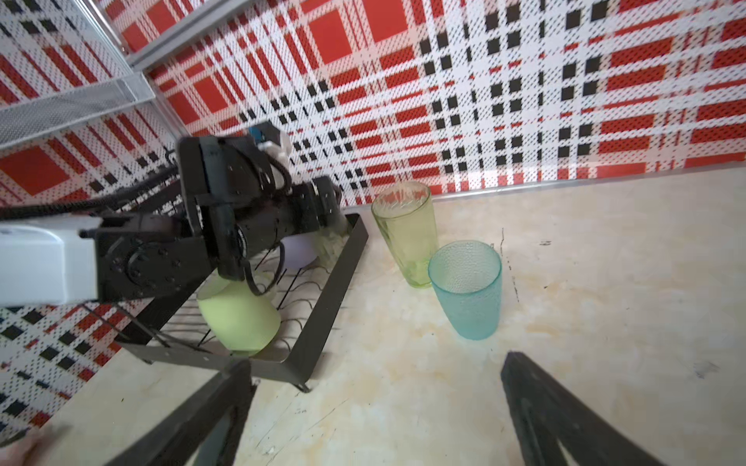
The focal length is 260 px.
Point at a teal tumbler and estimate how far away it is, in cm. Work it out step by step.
Location: (475, 314)
Edge pixels: (465, 240), (465, 337)
Size in the image = 337 - 240 = 97 px
Real size ≈ 11.1 cm
Distance = focal length * real size / size in the image = 260 * 11.1 / 97 = 29.8 cm
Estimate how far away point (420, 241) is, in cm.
35.6
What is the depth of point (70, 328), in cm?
55.0
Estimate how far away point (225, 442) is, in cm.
8.2
